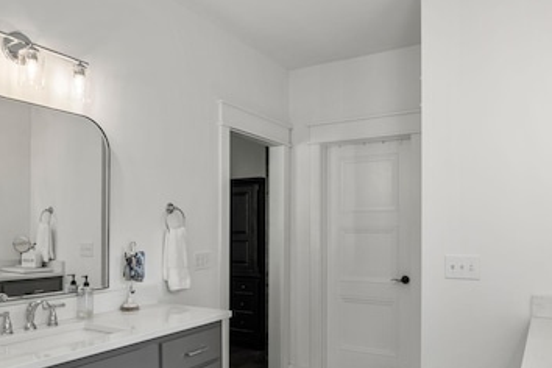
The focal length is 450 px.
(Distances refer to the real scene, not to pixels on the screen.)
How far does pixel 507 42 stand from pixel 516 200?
79 cm

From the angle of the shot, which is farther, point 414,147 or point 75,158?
point 414,147

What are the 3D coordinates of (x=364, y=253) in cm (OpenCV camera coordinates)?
(73, 59, 373)

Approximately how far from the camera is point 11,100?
2.03m

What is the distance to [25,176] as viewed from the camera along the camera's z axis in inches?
80.7

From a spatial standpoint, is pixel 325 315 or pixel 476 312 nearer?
pixel 476 312

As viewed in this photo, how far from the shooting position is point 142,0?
2.71 meters

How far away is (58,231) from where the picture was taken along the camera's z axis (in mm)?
2123

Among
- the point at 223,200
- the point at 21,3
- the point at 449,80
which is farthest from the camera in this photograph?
the point at 223,200

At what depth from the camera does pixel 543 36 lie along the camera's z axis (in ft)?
7.50

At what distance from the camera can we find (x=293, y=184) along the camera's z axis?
396 centimetres

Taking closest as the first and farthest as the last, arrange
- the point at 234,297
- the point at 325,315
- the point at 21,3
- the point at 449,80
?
the point at 21,3
the point at 449,80
the point at 325,315
the point at 234,297

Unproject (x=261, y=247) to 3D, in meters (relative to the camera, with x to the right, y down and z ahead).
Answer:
(-0.15, 0.68, 4.73)

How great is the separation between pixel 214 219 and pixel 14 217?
133cm

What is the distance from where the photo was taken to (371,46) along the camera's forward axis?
357cm

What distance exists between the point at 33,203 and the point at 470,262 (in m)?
2.13

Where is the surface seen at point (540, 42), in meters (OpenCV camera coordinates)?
(1.29, -0.67, 2.29)

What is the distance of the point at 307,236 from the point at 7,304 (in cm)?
243

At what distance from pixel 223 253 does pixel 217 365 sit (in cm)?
107

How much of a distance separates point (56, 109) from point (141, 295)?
3.41ft

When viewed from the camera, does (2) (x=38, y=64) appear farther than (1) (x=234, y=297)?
No

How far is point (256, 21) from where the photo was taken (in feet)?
10.5

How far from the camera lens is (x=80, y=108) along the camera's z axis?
2.30m
